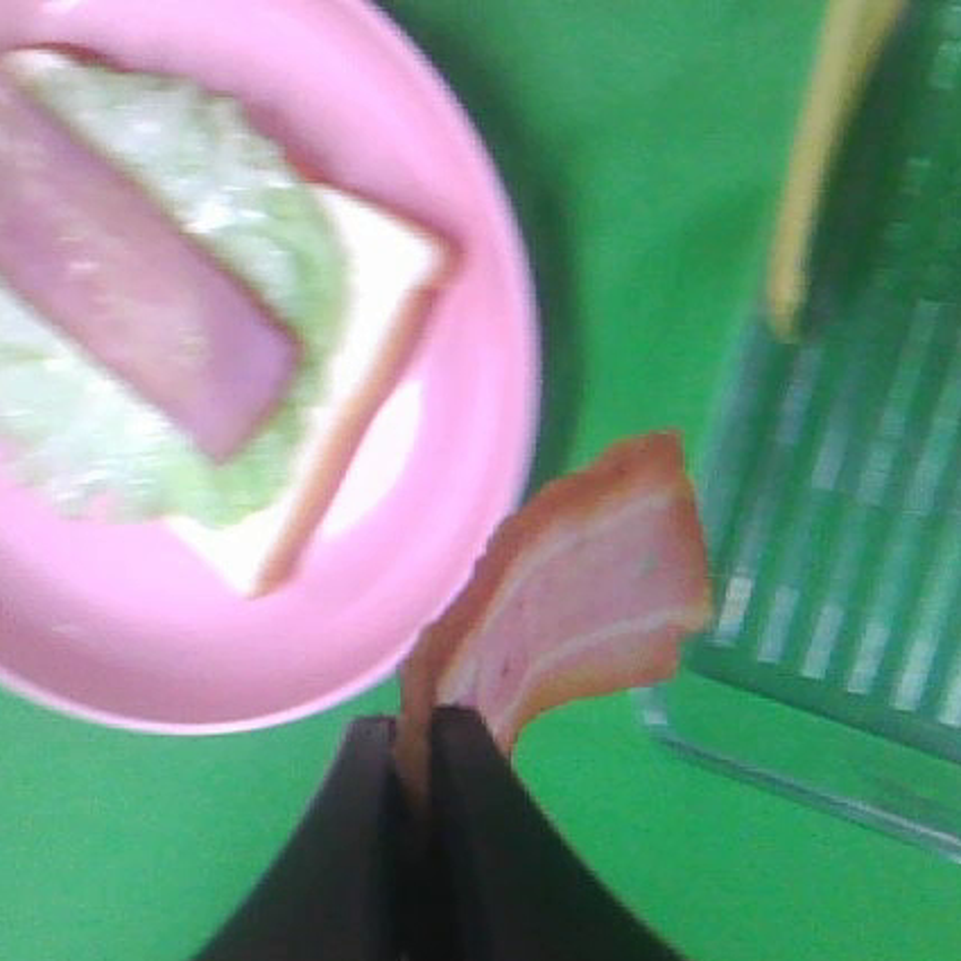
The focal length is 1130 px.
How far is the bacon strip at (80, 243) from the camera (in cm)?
29.3
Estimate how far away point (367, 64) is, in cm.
27.3
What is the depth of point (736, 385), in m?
0.277
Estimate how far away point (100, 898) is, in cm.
34.7
